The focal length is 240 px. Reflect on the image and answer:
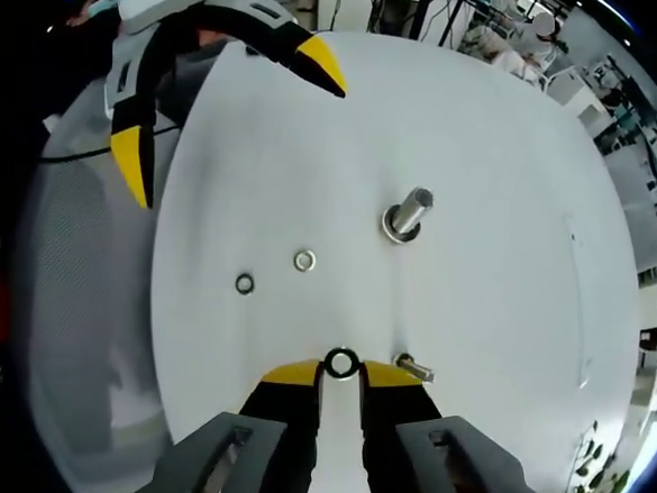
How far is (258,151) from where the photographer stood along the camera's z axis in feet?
0.786

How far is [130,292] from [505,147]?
52.9cm

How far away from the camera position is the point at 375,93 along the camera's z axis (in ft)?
0.910

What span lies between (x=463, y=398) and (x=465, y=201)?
209mm

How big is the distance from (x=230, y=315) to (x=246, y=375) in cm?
5.5

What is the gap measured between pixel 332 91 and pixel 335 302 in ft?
0.535

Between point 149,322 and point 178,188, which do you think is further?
point 178,188

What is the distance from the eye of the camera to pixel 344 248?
210mm

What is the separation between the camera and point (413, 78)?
30.0 cm

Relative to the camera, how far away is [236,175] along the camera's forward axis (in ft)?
0.754

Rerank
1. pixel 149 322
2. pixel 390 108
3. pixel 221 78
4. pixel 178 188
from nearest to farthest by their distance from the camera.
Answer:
1. pixel 149 322
2. pixel 178 188
3. pixel 390 108
4. pixel 221 78

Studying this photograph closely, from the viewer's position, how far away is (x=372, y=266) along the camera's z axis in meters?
0.206

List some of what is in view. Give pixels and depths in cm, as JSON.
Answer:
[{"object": "washer", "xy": [329, 362], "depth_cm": 12.2}]

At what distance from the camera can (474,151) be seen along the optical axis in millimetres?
257

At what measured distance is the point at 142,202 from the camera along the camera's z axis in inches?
3.91

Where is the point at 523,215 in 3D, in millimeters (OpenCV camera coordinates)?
(255, -45, 233)

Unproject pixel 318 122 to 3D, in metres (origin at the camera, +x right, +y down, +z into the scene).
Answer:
(-0.012, -0.146, 0.254)

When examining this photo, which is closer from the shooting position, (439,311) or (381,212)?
(439,311)
